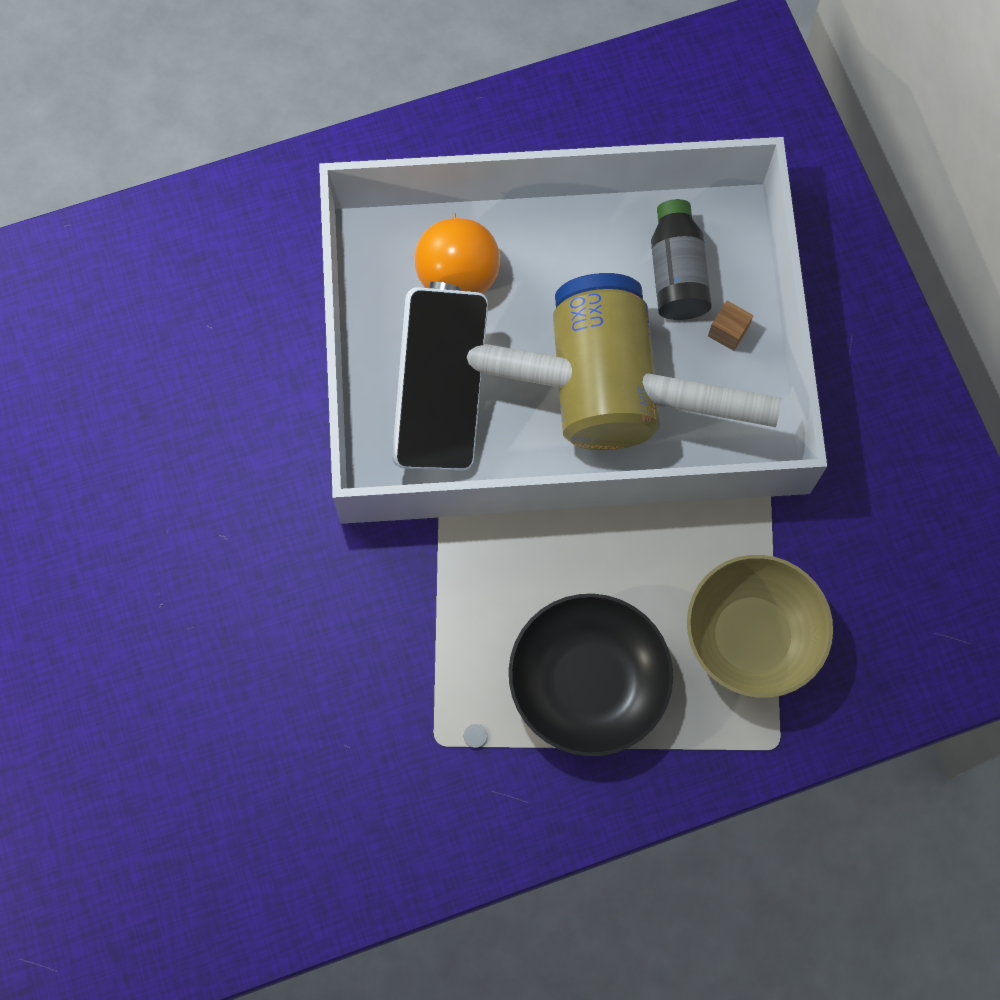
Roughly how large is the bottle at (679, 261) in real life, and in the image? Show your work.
Physical size ~ 10.5 cm
Edges: (673, 200), (686, 318)
Size in the image = sqrt((686 - 673)**2 + (318 - 200)**2) = 119 px
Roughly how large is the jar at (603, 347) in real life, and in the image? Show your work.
Physical size ~ 14.8 cm
Edges: (597, 273), (613, 449)
Size in the image = sqrt((613 - 597)**2 + (449 - 273)**2) = 177 px
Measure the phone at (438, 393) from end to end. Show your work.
Physical size ~ 14.9 cm
Edges: (432, 469), (447, 290)
Size in the image = sqrt((447 - 432)**2 + (469 - 290)**2) = 180 px
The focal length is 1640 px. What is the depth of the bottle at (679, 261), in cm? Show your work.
Depth = focal length * physical size / size in the image = 1640 * 10.5 / 119 = 144.7 cm
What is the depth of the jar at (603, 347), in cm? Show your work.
Depth = focal length * physical size / size in the image = 1640 * 14.8 / 177 = 137.1 cm
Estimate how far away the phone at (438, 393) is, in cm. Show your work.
Depth = focal length * physical size / size in the image = 1640 * 14.9 / 180 = 135.8 cm
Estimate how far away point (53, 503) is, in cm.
139.5
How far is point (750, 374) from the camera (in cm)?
143.1
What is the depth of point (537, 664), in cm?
134.8
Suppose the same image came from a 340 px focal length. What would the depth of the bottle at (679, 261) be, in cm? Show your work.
Depth = focal length * physical size / size in the image = 340 * 10.5 / 119 = 30.0 cm
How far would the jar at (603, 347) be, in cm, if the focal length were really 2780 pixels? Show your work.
Depth = focal length * physical size / size in the image = 2780 * 14.8 / 177 = 232.5 cm
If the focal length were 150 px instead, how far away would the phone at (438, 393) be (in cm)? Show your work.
Depth = focal length * physical size / size in the image = 150 * 14.9 / 180 = 12.4 cm
